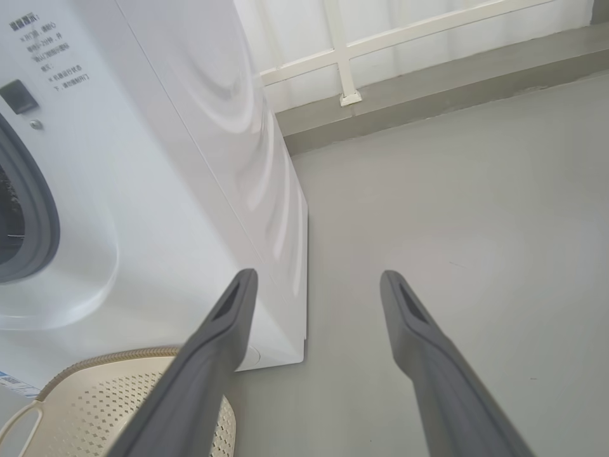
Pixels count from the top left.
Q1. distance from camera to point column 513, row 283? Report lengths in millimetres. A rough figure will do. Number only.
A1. 501

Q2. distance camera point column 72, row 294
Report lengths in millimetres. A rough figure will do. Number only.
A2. 397

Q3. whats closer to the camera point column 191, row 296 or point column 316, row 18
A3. point column 191, row 296

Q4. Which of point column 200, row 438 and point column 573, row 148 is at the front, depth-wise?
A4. point column 200, row 438

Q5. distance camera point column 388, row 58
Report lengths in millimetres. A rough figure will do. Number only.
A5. 1161

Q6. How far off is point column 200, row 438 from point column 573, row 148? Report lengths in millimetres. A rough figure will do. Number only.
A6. 937

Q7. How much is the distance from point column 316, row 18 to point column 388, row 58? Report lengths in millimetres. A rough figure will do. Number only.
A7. 298

